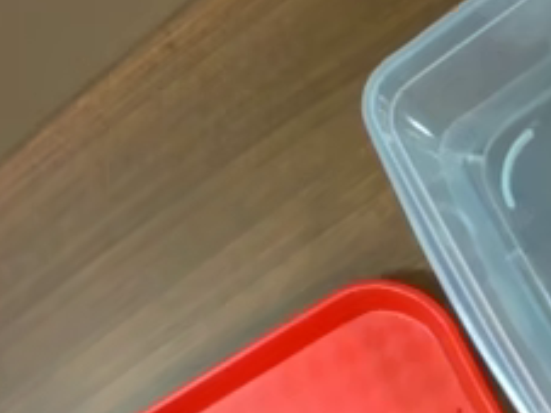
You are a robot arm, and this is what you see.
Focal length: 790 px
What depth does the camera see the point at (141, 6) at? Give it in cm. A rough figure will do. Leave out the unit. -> 48
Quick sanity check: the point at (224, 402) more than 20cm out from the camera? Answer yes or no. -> Yes
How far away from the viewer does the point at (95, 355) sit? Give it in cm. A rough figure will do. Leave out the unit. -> 48
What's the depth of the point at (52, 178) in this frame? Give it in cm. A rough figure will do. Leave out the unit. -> 52
